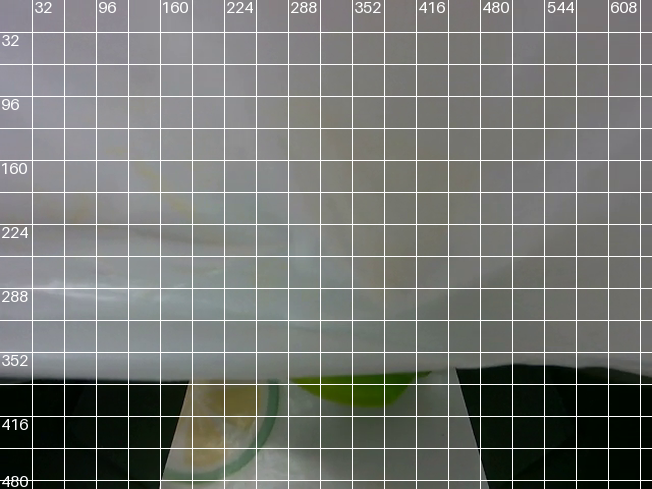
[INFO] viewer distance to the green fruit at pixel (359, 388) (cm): 15.7
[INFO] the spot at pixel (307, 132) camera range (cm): 19.0
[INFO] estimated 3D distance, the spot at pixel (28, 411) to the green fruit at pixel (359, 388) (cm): 11.6
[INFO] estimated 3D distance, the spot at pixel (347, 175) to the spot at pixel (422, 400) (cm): 10.1
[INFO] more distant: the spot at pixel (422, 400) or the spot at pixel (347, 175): spot at pixel (347, 175)
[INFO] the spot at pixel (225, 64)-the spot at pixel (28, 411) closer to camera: spot at pixel (28, 411)
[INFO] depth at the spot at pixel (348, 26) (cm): 19.4
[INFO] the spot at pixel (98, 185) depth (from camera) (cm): 18.8
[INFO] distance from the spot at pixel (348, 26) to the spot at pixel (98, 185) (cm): 14.2
